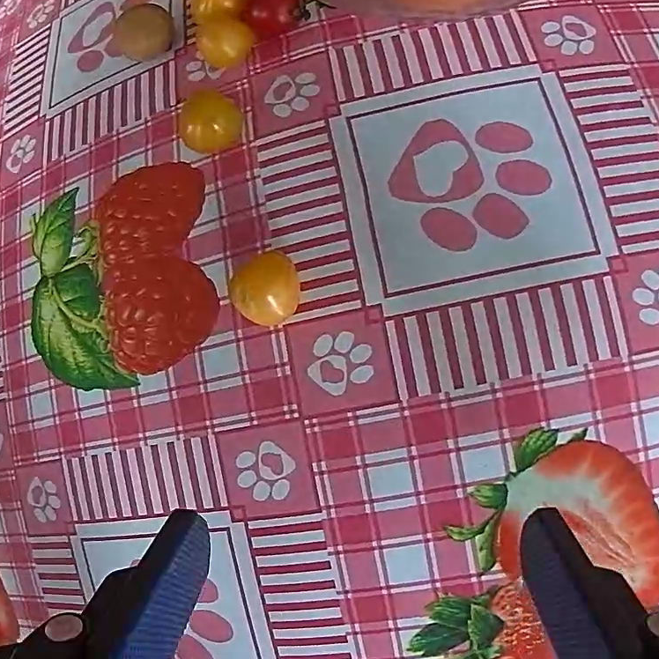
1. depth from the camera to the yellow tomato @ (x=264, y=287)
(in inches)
Around 5.8 in.
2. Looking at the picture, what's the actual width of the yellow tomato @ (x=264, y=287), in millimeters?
Close to 21 mm.
